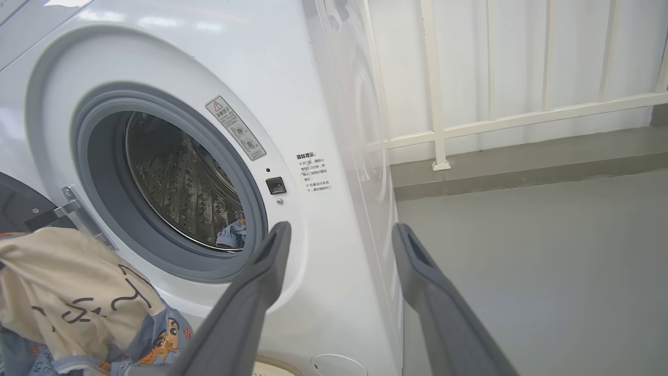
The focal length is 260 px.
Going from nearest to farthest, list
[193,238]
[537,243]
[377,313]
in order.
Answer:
[377,313]
[193,238]
[537,243]

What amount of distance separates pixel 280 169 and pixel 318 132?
2.78 inches

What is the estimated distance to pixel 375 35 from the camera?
73.3 cm

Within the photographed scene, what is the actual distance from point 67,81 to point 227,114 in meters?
0.20

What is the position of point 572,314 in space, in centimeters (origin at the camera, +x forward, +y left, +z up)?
(44.3, -43.0, -23.0)

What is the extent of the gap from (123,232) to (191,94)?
0.31 metres

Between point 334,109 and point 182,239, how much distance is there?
0.41 meters

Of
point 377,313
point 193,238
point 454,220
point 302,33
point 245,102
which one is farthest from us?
point 454,220

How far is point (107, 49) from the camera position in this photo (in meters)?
0.25

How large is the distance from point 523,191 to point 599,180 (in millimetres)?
201

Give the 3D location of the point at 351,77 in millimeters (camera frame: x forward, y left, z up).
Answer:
(291, -20, 125)

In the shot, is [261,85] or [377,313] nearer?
[261,85]

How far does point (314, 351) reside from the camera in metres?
0.40

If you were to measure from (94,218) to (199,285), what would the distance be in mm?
205

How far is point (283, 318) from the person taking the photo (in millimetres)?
375

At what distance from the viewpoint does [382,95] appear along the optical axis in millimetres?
806

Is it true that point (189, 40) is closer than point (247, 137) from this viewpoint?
Yes

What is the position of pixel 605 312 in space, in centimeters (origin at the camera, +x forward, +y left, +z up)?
(42.6, -48.0, -22.1)

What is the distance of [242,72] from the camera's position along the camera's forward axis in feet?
0.70

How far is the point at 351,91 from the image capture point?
0.941 ft

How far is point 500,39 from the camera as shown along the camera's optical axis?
68.4 cm

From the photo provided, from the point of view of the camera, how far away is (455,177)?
823mm

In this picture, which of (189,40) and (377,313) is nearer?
(189,40)
